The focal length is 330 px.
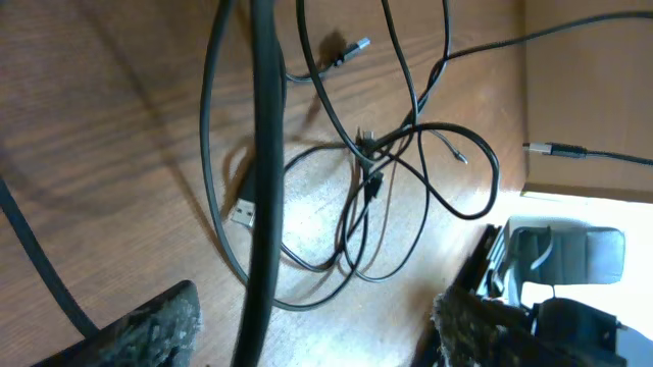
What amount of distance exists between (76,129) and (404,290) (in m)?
0.320

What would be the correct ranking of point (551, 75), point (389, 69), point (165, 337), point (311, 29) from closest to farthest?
point (165, 337), point (311, 29), point (389, 69), point (551, 75)

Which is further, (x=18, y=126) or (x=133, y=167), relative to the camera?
(x=133, y=167)

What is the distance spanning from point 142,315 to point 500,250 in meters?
0.590

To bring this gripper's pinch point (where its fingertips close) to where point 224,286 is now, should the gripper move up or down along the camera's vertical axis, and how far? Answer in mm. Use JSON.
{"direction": "down", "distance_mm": 25}

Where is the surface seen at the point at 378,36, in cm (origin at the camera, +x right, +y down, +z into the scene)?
(4.4, -13.0, 29.0)

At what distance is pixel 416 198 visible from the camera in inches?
14.34

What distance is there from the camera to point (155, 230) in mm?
157

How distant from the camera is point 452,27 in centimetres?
41.2

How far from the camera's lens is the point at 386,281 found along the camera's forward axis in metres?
0.324

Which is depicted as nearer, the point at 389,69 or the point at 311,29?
the point at 311,29

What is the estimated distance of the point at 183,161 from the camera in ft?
0.543

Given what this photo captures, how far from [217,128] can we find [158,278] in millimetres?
81

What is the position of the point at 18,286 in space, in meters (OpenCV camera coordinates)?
(-0.114, 0.038, 0.122)

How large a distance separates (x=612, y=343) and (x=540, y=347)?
403 mm

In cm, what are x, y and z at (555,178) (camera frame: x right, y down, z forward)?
(56.1, -1.2, 80.8)

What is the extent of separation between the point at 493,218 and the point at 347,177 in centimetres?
44.6

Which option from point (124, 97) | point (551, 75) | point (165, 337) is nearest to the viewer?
point (165, 337)

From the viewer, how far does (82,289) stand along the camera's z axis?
5.36 inches

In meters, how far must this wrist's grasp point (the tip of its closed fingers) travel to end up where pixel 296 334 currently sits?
0.158

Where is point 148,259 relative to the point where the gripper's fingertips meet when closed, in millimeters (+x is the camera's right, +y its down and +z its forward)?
(-83, 2, 60)

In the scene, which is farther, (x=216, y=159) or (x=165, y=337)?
(x=216, y=159)

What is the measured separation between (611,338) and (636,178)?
1.851 ft

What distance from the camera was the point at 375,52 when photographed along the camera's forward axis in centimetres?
28.8

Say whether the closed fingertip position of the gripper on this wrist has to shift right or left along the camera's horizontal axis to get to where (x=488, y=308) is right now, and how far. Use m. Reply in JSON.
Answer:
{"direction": "right", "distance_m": 0.039}

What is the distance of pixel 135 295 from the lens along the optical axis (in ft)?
0.499

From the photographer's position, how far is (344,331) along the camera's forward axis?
278 millimetres
